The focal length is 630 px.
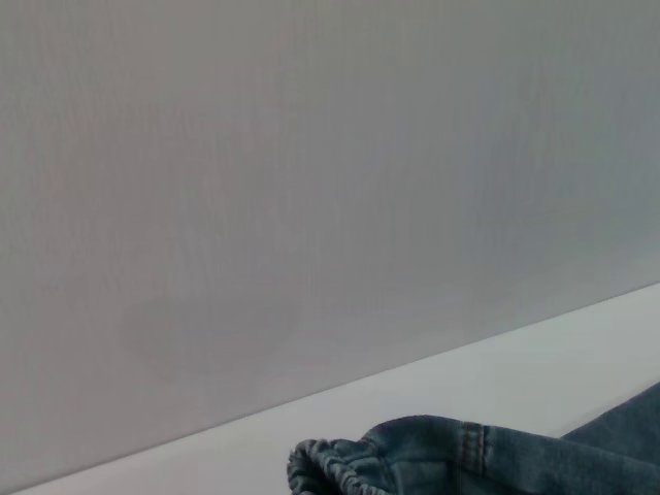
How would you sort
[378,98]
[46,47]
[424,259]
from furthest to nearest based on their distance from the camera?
1. [424,259]
2. [378,98]
3. [46,47]

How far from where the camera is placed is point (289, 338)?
40.7 cm

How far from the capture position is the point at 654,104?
1.320 feet

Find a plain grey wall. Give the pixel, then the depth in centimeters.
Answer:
[308, 154], 32.7 centimeters

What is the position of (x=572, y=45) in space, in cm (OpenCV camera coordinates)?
(13.7, -11.2, 34.8)

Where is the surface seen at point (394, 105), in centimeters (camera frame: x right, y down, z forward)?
(3.7, -7.5, 32.8)

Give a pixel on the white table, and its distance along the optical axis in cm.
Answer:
[537,383], 45.7 cm

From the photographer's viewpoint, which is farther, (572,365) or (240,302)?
(572,365)

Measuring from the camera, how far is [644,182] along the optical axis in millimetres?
447

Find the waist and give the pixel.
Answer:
(340,464)

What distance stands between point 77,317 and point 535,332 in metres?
0.336

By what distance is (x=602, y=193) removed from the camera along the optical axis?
1.425 ft

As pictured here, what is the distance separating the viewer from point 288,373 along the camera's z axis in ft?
1.410

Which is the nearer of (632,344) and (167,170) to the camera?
(167,170)

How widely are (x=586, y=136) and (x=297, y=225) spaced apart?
0.192 m

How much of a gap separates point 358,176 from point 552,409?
22.5cm

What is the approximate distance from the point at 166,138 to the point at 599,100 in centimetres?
25.7

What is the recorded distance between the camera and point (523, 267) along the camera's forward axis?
1.466 feet

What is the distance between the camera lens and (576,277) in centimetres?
48.2

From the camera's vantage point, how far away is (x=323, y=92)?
309 millimetres
